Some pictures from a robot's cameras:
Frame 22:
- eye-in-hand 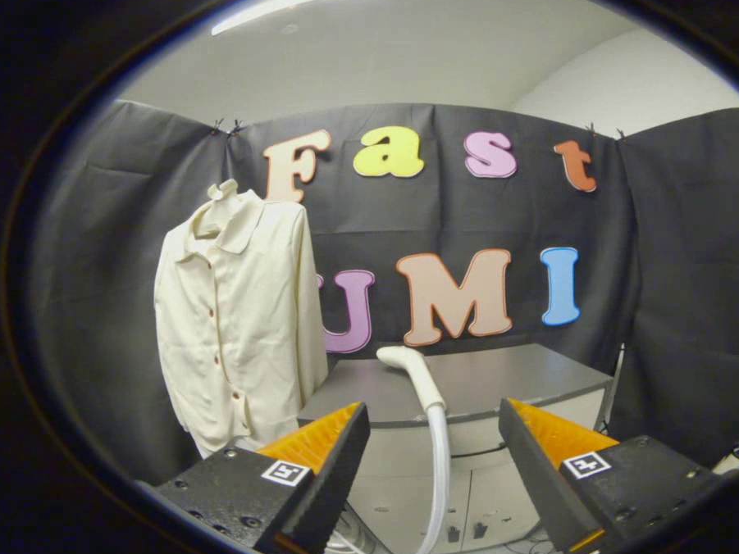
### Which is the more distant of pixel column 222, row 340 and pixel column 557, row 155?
Pixel column 557, row 155.

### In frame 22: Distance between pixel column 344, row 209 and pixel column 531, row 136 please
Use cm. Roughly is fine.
76 centimetres.

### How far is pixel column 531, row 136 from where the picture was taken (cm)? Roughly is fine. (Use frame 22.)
72 centimetres.

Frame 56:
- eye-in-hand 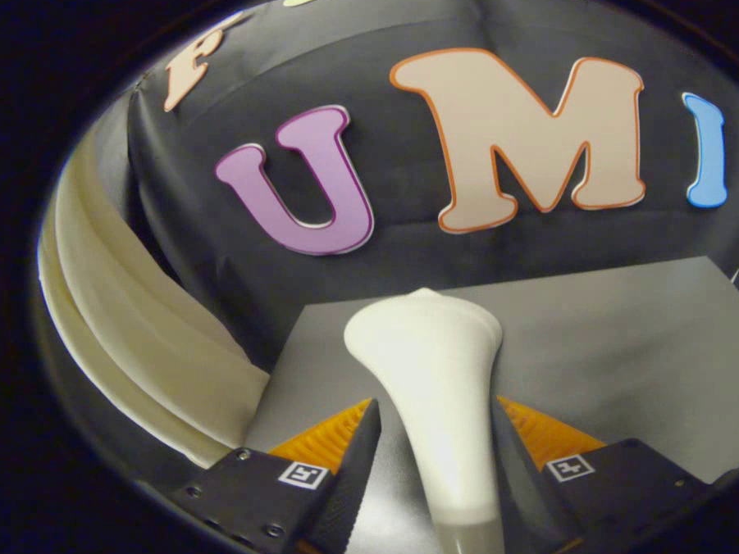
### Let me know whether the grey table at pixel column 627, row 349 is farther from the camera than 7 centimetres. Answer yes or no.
Yes.

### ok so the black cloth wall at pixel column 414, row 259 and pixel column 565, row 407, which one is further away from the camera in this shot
The black cloth wall at pixel column 414, row 259.

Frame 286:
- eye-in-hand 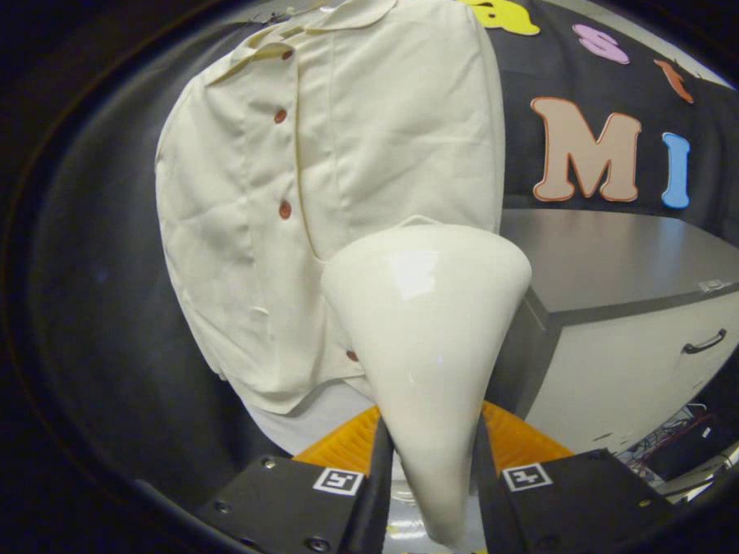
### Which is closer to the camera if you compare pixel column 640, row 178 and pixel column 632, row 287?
Pixel column 632, row 287.

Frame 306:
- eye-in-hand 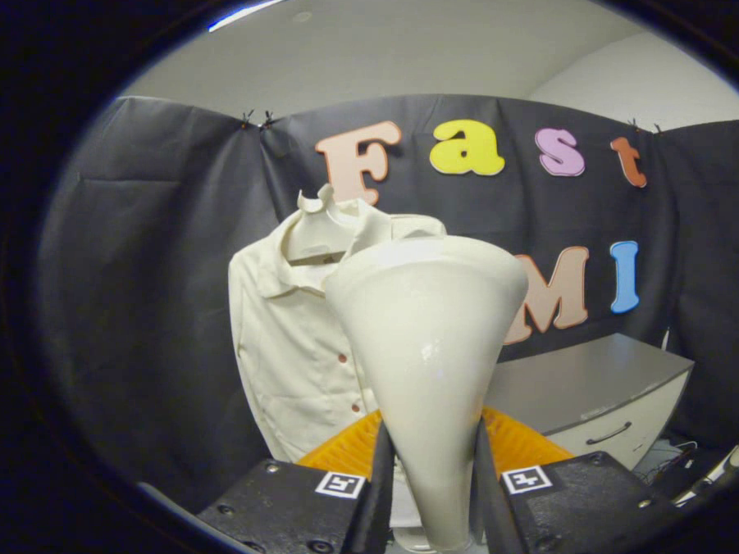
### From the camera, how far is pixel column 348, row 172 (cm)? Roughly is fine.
71 centimetres.

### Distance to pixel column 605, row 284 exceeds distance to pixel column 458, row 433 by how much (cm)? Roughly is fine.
51 centimetres.

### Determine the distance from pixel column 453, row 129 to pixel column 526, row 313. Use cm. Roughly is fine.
67 centimetres.

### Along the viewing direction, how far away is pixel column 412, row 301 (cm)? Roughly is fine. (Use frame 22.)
78 centimetres.

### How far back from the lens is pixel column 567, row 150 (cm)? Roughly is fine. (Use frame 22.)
69 centimetres.

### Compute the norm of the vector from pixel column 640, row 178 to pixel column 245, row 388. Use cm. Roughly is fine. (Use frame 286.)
94 centimetres.

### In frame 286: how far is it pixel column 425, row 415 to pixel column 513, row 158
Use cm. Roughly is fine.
53 centimetres.

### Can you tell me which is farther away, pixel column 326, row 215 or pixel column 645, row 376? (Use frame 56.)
Pixel column 326, row 215.

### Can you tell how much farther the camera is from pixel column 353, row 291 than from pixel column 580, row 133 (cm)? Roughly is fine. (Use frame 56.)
33 centimetres.

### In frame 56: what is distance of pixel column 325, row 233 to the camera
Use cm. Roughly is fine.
45 centimetres.

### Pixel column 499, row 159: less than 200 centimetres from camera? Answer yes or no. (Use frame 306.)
Yes.

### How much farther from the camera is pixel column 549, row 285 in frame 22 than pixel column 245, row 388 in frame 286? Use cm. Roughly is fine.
40 centimetres.

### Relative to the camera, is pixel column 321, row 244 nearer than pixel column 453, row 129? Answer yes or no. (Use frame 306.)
Yes.

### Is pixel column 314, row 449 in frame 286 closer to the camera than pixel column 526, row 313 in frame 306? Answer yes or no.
Yes.

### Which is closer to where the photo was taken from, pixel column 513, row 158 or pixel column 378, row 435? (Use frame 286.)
Pixel column 378, row 435.

